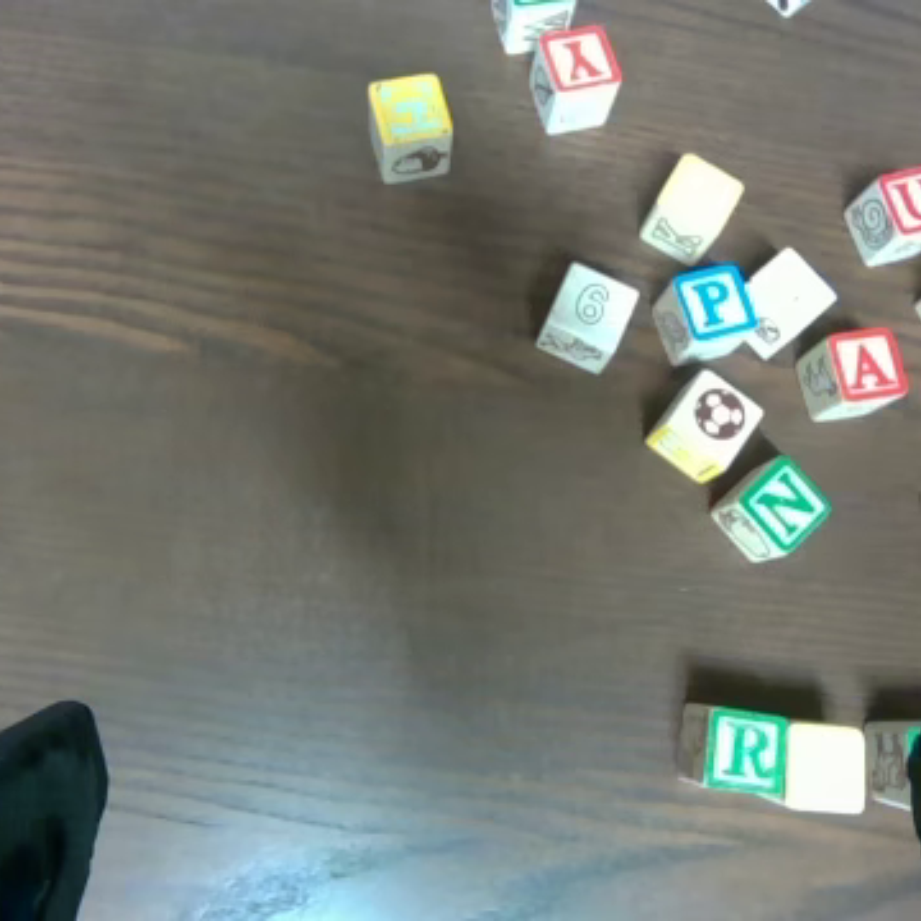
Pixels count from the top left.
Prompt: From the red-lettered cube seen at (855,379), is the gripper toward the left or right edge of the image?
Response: Left.

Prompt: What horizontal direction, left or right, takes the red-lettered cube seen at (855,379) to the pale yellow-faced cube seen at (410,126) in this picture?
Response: Left.

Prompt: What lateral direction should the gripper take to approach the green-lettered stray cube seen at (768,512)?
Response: Right.

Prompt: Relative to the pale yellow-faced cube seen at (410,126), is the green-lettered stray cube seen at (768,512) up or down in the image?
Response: Down.

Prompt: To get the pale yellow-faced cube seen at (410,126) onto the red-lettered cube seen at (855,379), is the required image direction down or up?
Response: Down.

